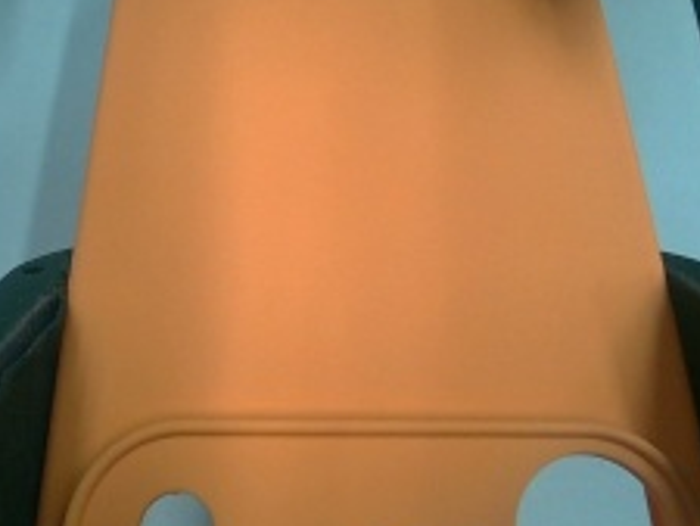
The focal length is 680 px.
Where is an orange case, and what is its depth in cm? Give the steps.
Position in the image: (371, 319)
Edges: (79, 242), (654, 242)
Size in the image = 654 - 79 = 575 px
Actual size ~ 6.8 cm
Distance = focal length * actual size / size in the image = 680 * 6.8 / 575 = 8.0 cm
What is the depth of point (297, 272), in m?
0.08
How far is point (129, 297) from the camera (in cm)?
7.6
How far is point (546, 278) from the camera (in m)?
0.08
